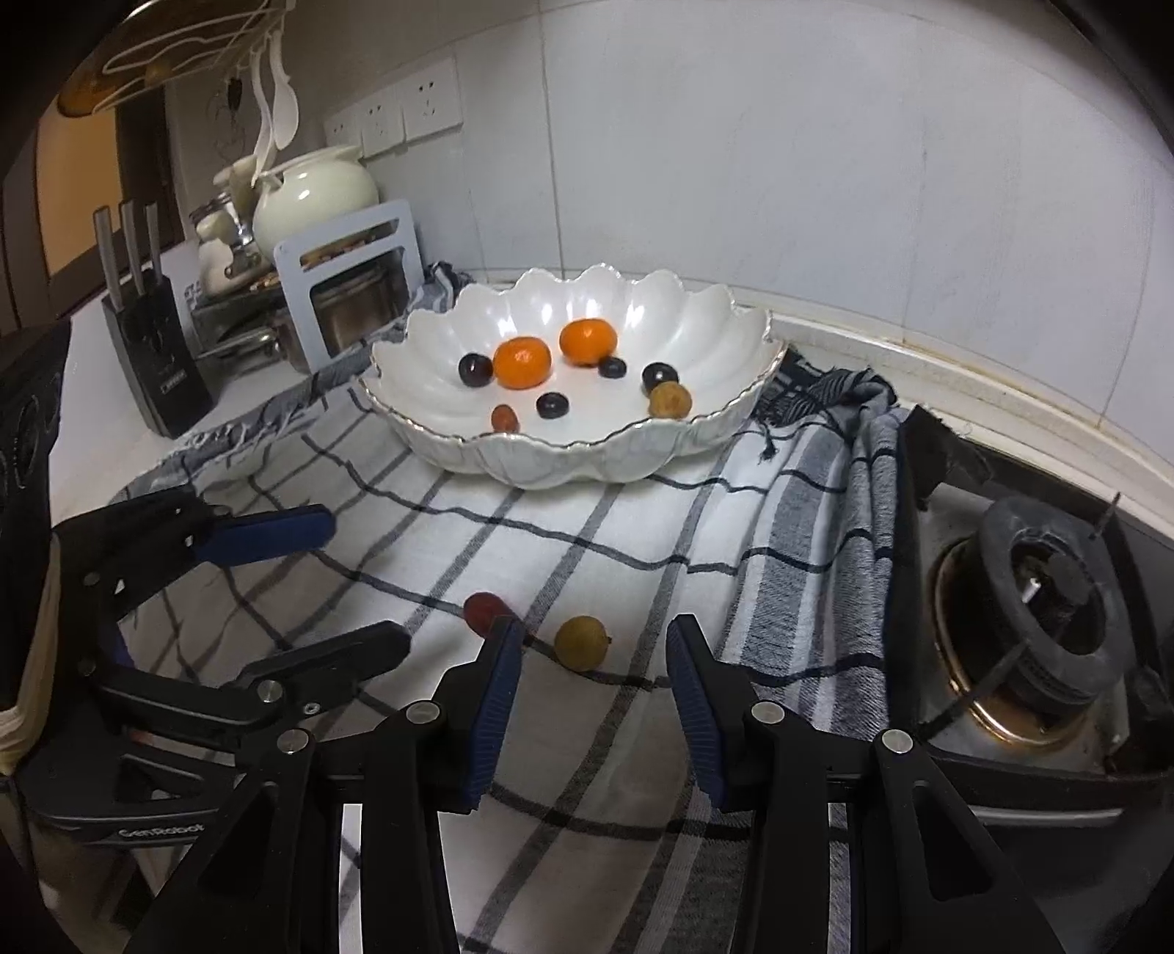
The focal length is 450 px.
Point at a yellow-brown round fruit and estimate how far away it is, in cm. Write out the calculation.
Pixel: (580, 641)
Edge pixels: (556, 634), (606, 652)
Size in pixels = √((606 − 556)² + (652 − 634)²) = 53 px
Real size ≈ 2.2 cm
Distance = focal length × real size / size in pixels = 450 × 2.2 / 53 = 18.7 cm
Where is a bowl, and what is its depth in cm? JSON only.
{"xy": [719, 346], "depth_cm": 32.8}
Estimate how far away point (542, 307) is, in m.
0.39
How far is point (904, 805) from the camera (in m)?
0.05
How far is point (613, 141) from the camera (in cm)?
30.9
